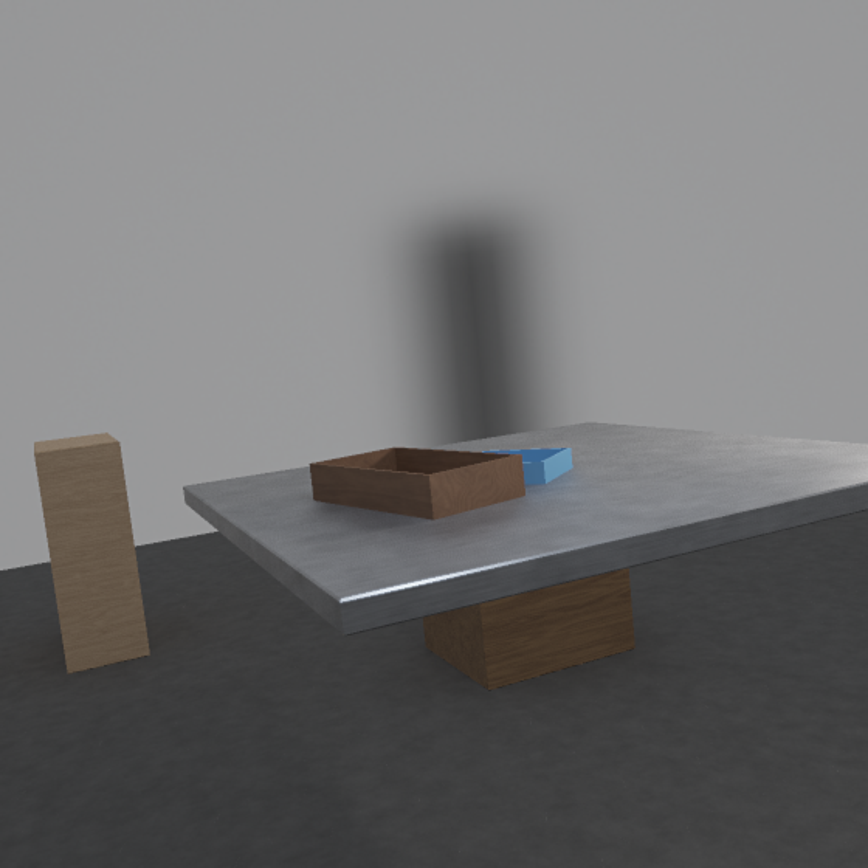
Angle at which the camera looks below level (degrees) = 6
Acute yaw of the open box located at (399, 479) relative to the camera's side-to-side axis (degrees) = 52
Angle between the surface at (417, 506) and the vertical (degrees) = 0
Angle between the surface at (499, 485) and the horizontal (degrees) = 90
